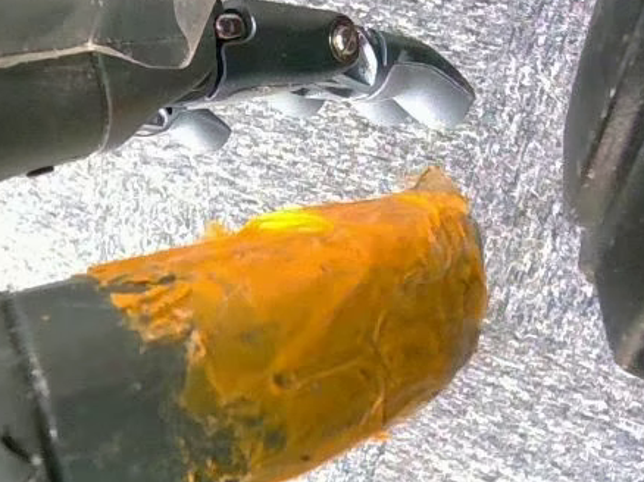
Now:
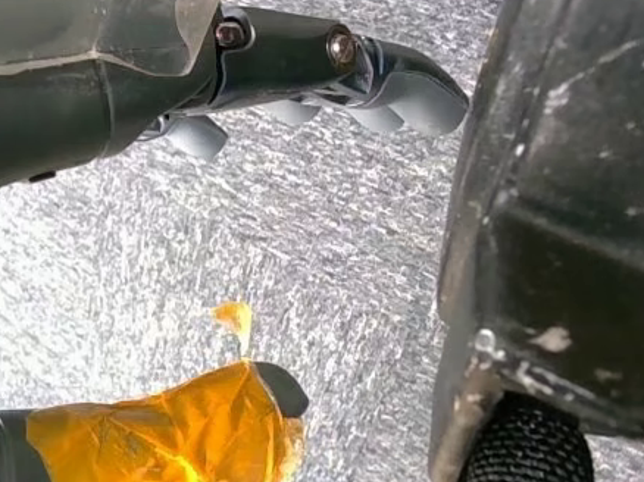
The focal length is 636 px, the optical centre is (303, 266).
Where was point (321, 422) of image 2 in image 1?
hidden
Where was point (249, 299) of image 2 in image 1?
hidden
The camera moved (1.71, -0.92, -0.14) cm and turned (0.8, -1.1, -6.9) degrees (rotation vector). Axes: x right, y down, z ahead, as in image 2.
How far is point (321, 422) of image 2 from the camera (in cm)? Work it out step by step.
Same point in image 1: hidden, so can't triangulate
Depth by eye ≈ 53.7 cm
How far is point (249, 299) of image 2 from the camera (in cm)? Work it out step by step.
Same point in image 1: hidden, so can't triangulate
Depth by eye ≈ 53.5 cm
